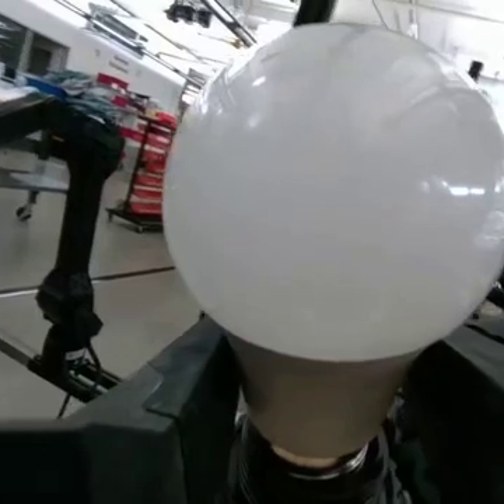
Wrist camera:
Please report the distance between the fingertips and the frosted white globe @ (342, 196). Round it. 5 cm
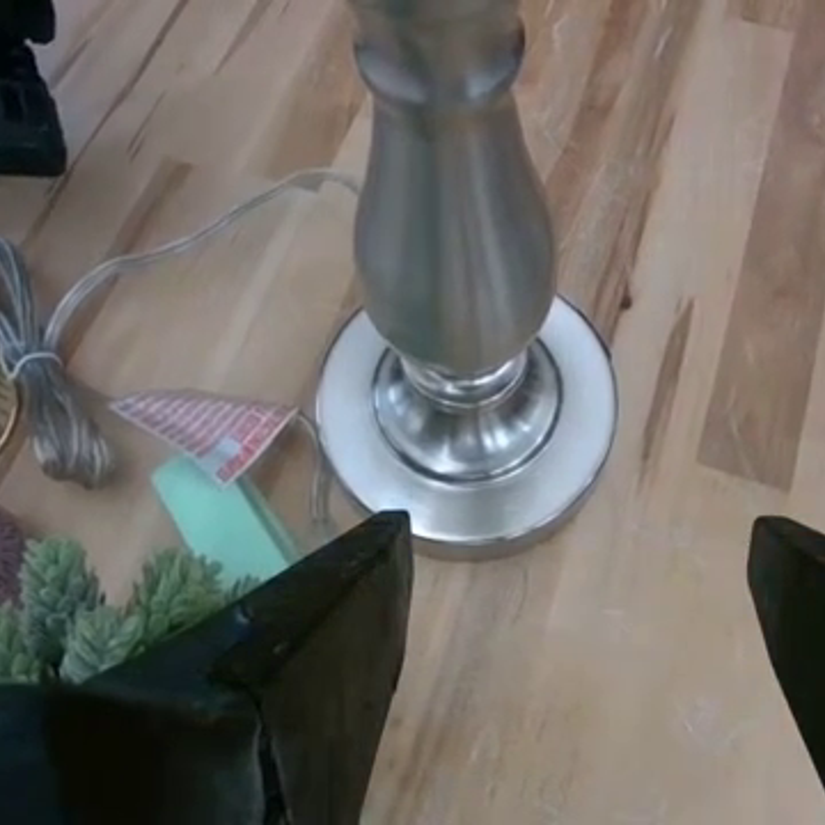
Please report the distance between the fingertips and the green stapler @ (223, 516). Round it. 25 cm
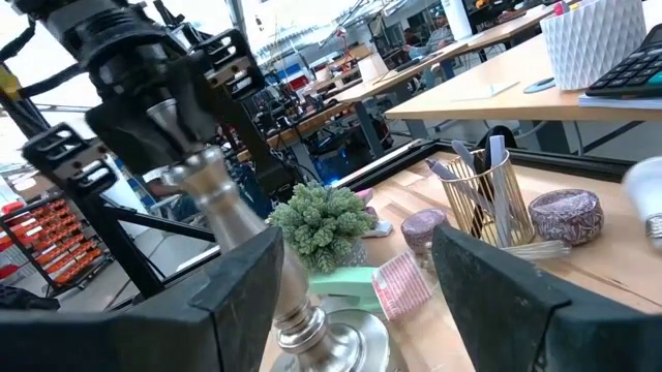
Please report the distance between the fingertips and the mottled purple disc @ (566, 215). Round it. 30 cm
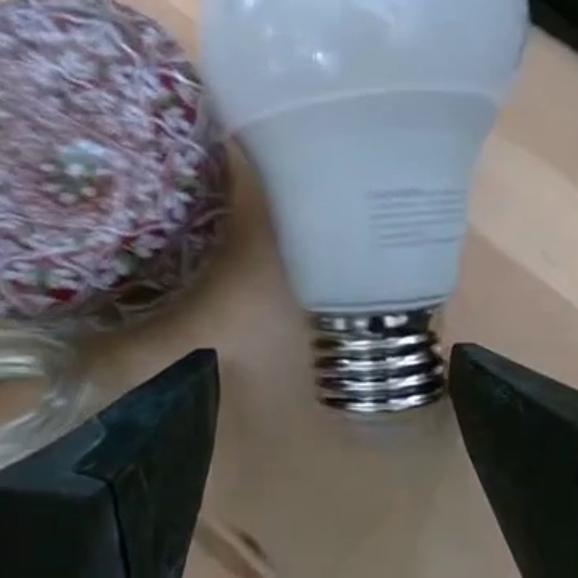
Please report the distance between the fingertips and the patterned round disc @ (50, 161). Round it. 7 cm
